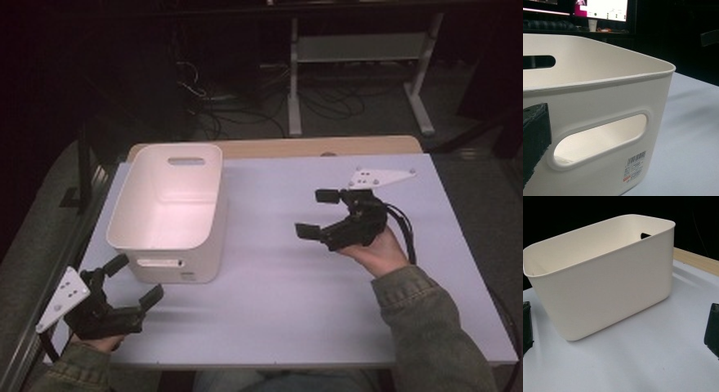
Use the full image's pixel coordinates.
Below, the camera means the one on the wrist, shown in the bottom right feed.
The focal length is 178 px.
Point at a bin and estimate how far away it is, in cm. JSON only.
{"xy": [607, 282], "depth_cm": 27.6}
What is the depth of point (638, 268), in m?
0.29
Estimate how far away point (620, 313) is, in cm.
32.2
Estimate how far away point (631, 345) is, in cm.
29.3
